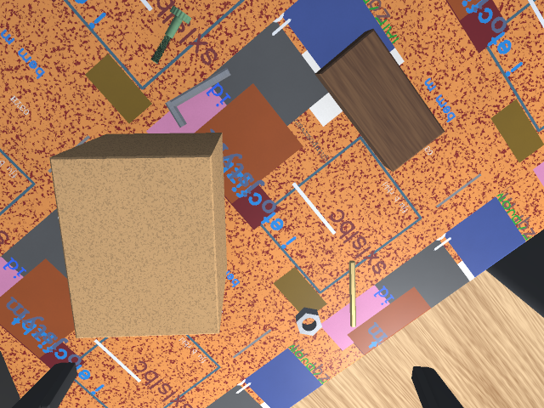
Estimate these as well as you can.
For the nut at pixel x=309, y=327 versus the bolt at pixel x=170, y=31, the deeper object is the nut.
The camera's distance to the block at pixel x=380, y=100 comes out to 25.6 cm.
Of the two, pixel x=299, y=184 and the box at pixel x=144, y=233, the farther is pixel x=299, y=184.
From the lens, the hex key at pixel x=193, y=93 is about 26.5 cm away.
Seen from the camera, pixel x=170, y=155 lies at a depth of 19.8 cm.
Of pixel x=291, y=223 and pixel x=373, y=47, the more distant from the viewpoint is pixel x=291, y=223.
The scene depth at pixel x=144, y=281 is 21.2 cm.
